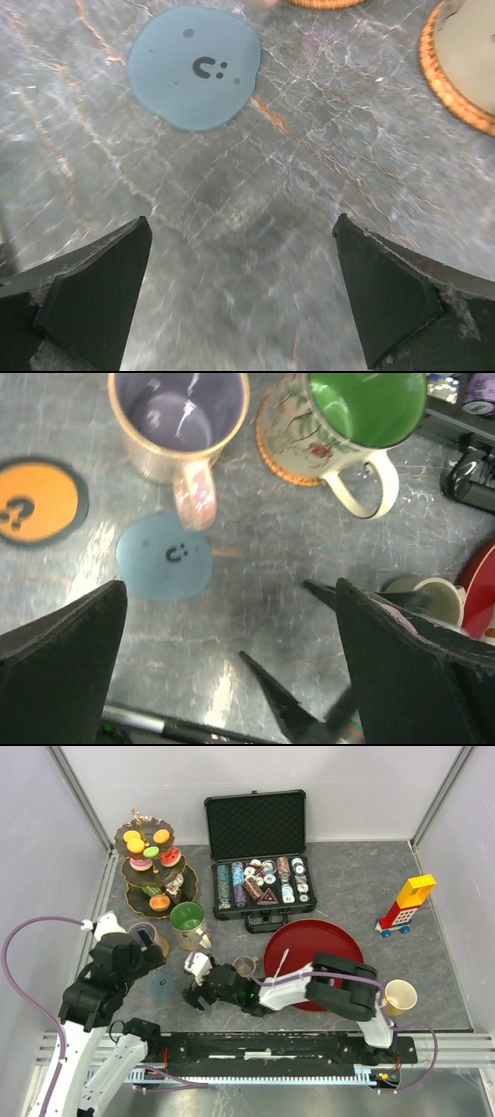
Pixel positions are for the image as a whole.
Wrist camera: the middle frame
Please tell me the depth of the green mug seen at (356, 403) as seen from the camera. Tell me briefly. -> I'd say 34.4 cm.
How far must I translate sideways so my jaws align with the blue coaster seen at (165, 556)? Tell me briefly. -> 6.1 cm left, approximately.
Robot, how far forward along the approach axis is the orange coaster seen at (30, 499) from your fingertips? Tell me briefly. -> 14.9 cm more.
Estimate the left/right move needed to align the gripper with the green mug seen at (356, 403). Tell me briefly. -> It comes to 12.0 cm right.
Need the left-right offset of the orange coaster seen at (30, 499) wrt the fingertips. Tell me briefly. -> Close to 17.3 cm left.
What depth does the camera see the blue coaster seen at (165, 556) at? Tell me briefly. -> Roughly 34.0 cm.
